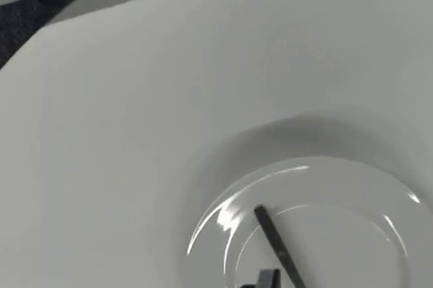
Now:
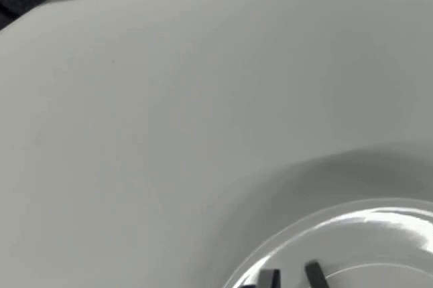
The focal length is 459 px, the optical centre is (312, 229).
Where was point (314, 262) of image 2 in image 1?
[261, 206]
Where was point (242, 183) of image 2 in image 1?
[207, 147]
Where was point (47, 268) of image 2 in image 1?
[78, 213]
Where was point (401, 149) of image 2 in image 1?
[328, 115]
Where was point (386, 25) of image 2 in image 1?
[309, 15]
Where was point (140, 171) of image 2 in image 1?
[133, 141]
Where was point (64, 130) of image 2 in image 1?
[75, 114]
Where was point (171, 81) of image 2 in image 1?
[147, 72]
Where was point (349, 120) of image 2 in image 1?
[285, 94]
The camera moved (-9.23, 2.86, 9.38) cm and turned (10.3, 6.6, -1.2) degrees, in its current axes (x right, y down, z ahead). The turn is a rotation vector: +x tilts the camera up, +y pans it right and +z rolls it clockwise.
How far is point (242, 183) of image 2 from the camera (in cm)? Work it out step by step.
Match in image 1: (207, 147)
Lens distortion: small
Corrected for the turn = (207, 147) rotated by (-10.3, -6.6, 1.2) degrees = (153, 226)
Shift in x = 153 − 242 = -89 px
Pixels from centre = 153 − 312 = -159 px
Depth = (focal length × move right − pixels from centre × move ahead) ÷ shift = (459 × (-9.23) − (-159) × 9.38) ÷ (-89) = (-4236.57 − (-1491.42)) ÷ (-89) = -2745.15 ÷ (-89) = 30.8 cm
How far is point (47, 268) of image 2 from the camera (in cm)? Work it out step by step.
Match in image 1: (78, 213)
Lens distortion: small
Corrected for the turn = (78, 213) rotated by (-10.3, -6.6, 1.2) degrees = (4, 292)
Shift in x = 4 − 47 = -43 px
Pixels from centre = 4 − 312 = -308 px
Depth = (focal length × move right − pixels from centre × move ahead) ÷ shift = (459 × (-9.23) − (-308) × 9.38) ÷ (-43) = (-4236.57 − (-2889.04)) ÷ (-43) = -1347.53 ÷ (-43) = 31.3 cm
